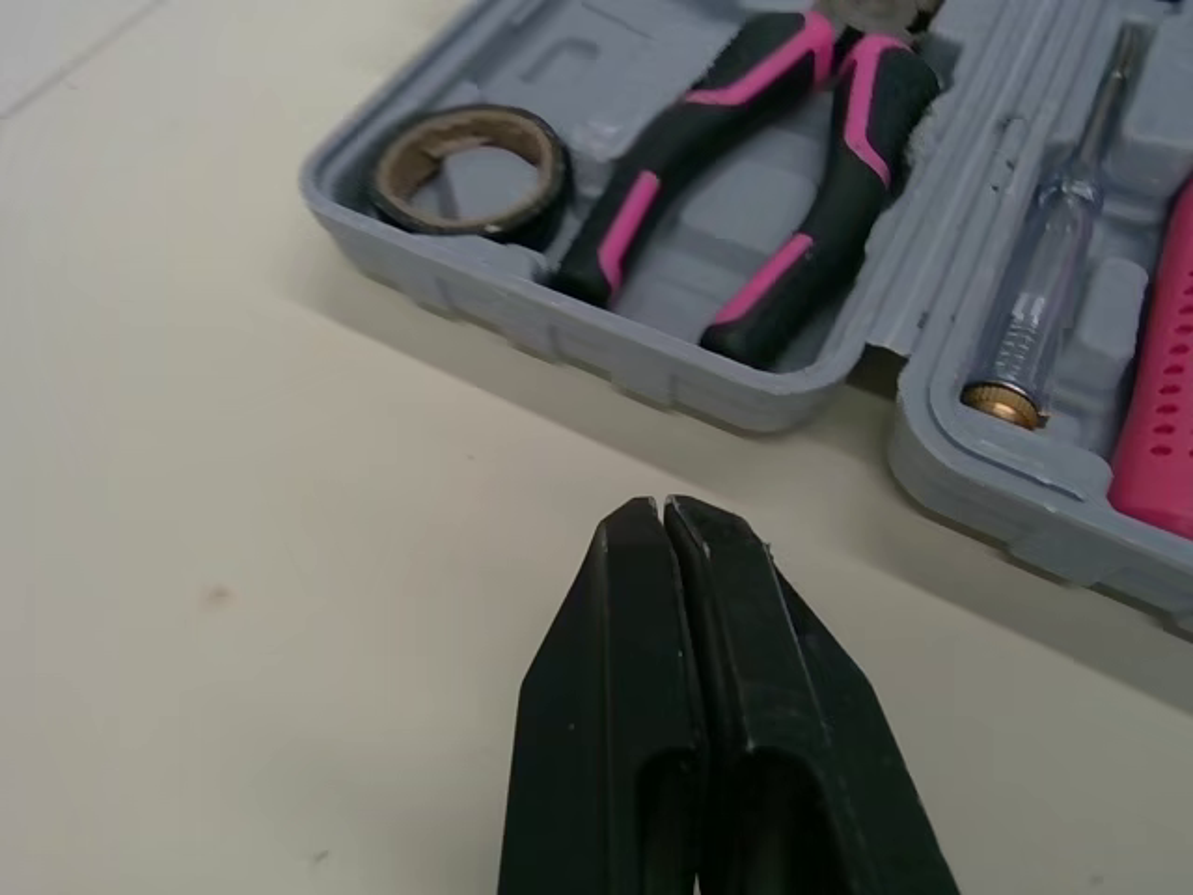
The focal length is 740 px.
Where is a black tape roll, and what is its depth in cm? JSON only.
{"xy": [424, 140], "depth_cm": 16.2}
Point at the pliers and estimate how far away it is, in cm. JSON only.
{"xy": [785, 55], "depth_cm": 16.3}
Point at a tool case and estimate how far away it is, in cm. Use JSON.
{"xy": [593, 66], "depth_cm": 18.6}
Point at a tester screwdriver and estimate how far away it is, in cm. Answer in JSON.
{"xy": [1009, 386], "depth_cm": 12.1}
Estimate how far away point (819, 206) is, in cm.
14.3
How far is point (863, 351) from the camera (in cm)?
12.6
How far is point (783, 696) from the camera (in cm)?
6.1
